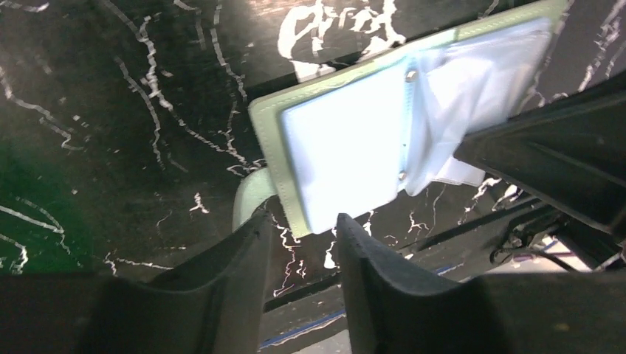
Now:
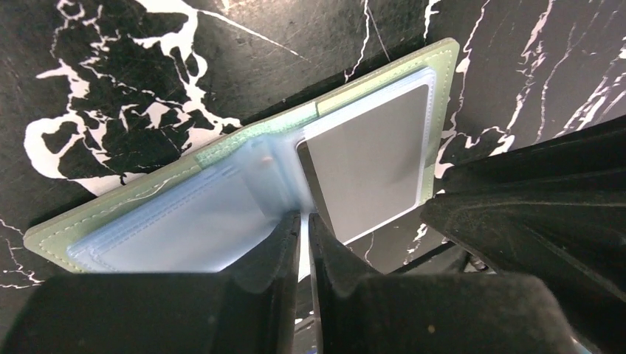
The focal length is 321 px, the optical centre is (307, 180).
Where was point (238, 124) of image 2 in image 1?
[402, 41]
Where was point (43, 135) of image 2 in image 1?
[297, 19]
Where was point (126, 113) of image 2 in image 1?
[345, 14]
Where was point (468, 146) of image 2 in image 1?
[540, 105]
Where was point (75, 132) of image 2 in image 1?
[311, 22]
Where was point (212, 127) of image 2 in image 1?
[386, 39]
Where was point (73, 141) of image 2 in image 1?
[309, 29]
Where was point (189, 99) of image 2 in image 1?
[383, 12]
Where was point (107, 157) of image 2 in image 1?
[321, 47]
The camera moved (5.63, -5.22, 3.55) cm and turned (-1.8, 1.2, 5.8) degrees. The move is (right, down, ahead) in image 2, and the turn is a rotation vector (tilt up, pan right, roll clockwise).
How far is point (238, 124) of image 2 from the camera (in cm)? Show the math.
In image 1: (402, 41)
Lens distortion: small
Corrected for the turn = (402, 41) rotated by (1.8, -1.2, -5.8) degrees = (381, 21)
Disparity in x = 381 - 238 = 143 px
Pixels from centre = 381 - 307 = 74 px
Depth = (focal length · move right - pixels from centre · move ahead) / disparity = (321 · 5.63 - 74 · 3.55) / 143 = (1807.23 - 262.7) / 143 = 1544.53 / 143 = 10.8 cm
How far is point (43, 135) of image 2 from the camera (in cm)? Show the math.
In image 1: (297, 19)
Lens distortion: small
Corrected for the turn = (297, 19) rotated by (1.8, -1.2, -5.8) degrees = (273, 8)
Disparity in x = 273 - 43 = 230 px
Pixels from centre = 273 - 307 = -34 px
Depth = (focal length · move right - pixels from centre · move ahead) / disparity = (321 · 5.63 - (-34) · 3.55) / 230 = (1807.23 - (-120.7)) / 230 = 1927.93 / 230 = 8.4 cm
